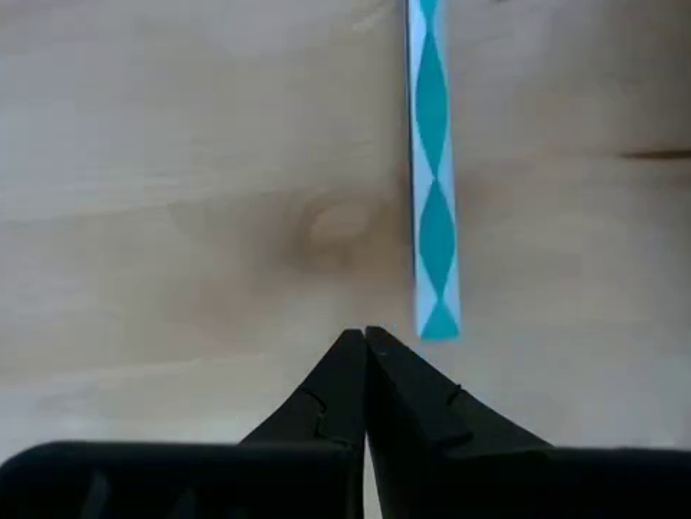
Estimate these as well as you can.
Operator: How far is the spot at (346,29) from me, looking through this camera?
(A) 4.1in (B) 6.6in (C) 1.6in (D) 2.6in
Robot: (A)
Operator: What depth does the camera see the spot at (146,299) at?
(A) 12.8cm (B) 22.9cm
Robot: (A)
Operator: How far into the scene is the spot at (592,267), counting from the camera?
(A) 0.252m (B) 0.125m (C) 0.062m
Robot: (B)
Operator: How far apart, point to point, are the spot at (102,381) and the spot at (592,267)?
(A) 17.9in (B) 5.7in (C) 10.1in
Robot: (B)
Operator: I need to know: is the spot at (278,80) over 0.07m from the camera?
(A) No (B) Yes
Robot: (B)
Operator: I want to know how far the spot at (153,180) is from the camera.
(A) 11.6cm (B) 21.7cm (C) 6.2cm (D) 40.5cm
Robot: (A)
